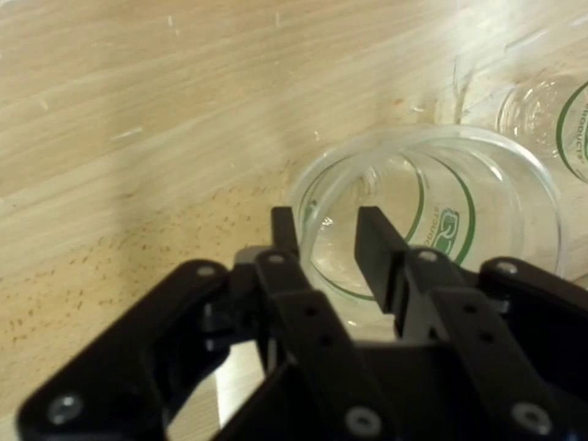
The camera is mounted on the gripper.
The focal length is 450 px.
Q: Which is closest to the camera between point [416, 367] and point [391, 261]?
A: Point [416, 367]
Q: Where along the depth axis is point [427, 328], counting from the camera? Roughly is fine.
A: About 109 mm
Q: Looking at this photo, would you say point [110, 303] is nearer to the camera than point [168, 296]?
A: No
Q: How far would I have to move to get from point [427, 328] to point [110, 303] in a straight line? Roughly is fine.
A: About 220 mm
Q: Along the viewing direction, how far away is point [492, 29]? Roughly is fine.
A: About 268 mm
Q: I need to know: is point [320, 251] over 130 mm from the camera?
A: Yes
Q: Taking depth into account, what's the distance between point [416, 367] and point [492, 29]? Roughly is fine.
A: About 241 mm
